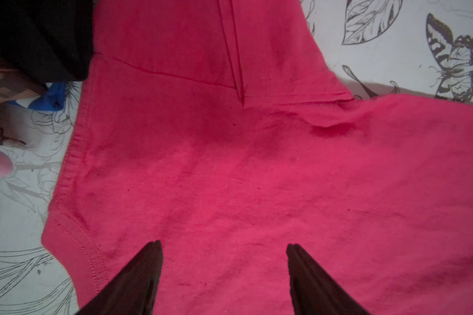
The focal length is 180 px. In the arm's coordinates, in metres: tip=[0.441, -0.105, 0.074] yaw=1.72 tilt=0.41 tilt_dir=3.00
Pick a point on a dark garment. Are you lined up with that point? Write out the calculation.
Dark garment: at (35, 28)
Spot straight below the gripper: (217, 208)
Gap right in the picture ≈ -0.106 m
Gap up in the picture ≈ 0.116 m
Picture right, in the arm's axes = (cos(yaw), sin(yaw)) = (cos(1.72), sin(1.72)) = (-0.149, 0.989)
Picture up, in the arm's axes = (-sin(yaw), cos(yaw)) = (-0.989, -0.149)
Move = gap right * picture right + gap up * picture up = -0.106 * (-0.149, 0.989) + 0.116 * (-0.989, -0.149) = (-0.099, -0.122) m
New position = tip + move = (0.441, -0.105) + (-0.099, -0.122) = (0.342, -0.227) m
Length of the move = sqrt((-0.099)^2 + (-0.122)^2) = 0.157 m
Lined up (within 0.02 m)? 0.157 >= 0.02, so no
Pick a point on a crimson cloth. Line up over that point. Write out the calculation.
Crimson cloth: at (228, 156)
Spot straight below the gripper: (217, 208)
Gap right in the picture ≈ 0.009 m
Gap up in the picture ≈ 0.042 m
Picture right, in the arm's axes = (cos(yaw), sin(yaw)) = (cos(1.72), sin(1.72)) = (-0.149, 0.989)
Picture up, in the arm's axes = (-sin(yaw), cos(yaw)) = (-0.989, -0.149)
Move = gap right * picture right + gap up * picture up = 0.009 * (-0.149, 0.989) + 0.042 * (-0.989, -0.149) = (-0.043, 0.003) m
New position = tip + move = (0.441, -0.105) + (-0.043, 0.003) = (0.398, -0.102) m
Length of the move = sqrt((-0.043)^2 + 0.003^2) = 0.043 m
Lined up already (within 0.02 m)? 0.043 >= 0.02, so no
